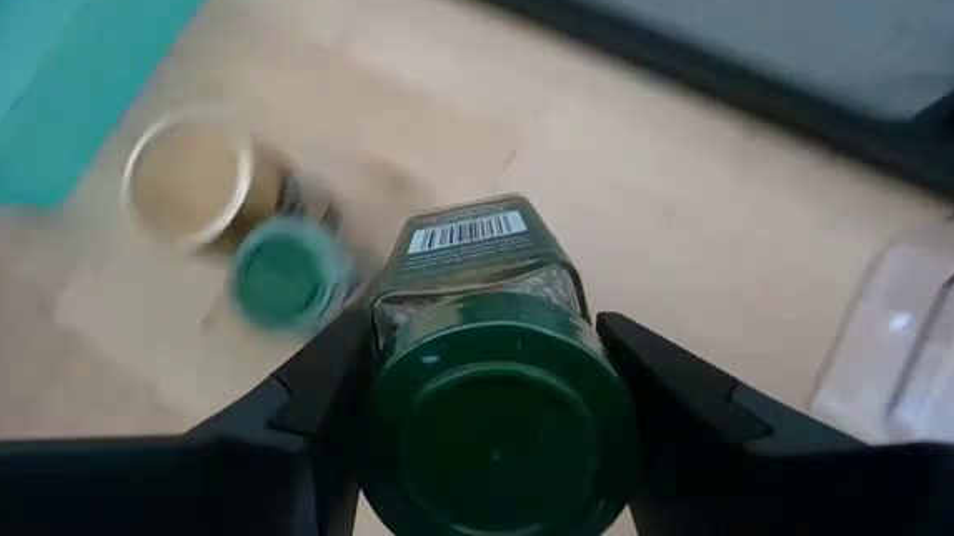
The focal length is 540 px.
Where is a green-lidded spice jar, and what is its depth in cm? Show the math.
Position in the image: (500, 445)
Endpoints: (380, 365), (610, 365)
Span in pixels = 610 - 380 = 230 px
Physical span ≈ 3.3 cm
Distance = focal length × physical span / span in pixels = 540 × 3.3 / 230 = 7.7 cm
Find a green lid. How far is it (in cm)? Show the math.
Position in the image: (290, 267)
Endpoints: (233, 273), (347, 273)
Span in pixels = 347 - 233 = 114 px
Physical span ≈ 4.3 cm
Distance = focal length × physical span / span in pixels = 540 × 4.3 / 114 = 20.4 cm
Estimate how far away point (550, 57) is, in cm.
30.9
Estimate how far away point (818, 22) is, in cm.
28.1
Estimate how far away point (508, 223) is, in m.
0.12
